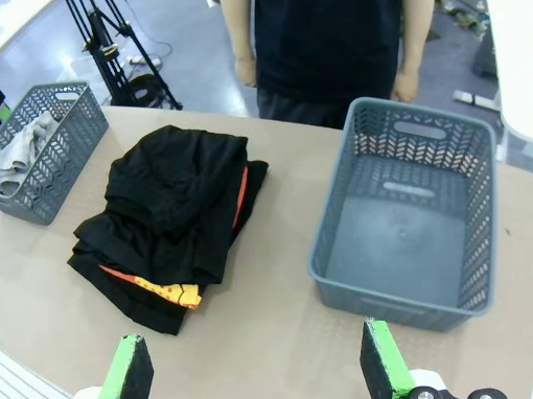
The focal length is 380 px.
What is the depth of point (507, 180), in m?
0.585
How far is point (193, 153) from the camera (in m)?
0.548
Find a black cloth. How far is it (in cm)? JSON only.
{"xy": [164, 230], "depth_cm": 49.6}
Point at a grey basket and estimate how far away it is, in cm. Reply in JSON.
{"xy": [403, 252], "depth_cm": 55.5}
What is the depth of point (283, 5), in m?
0.668
